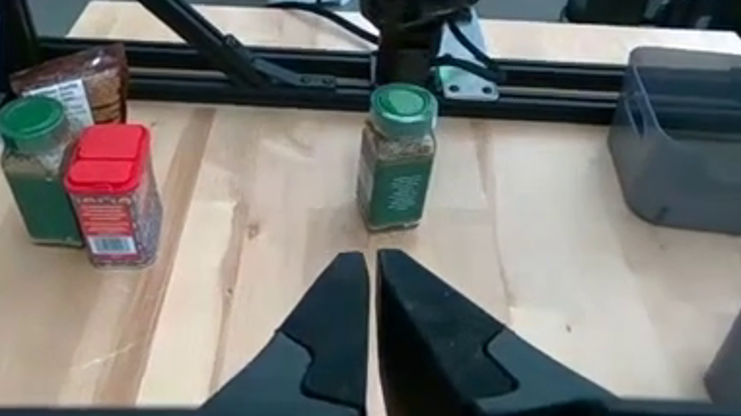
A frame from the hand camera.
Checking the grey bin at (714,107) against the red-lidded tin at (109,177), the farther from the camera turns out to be the grey bin.
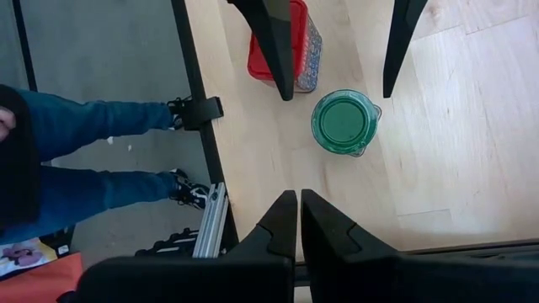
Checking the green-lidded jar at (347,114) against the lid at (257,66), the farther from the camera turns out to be the lid.
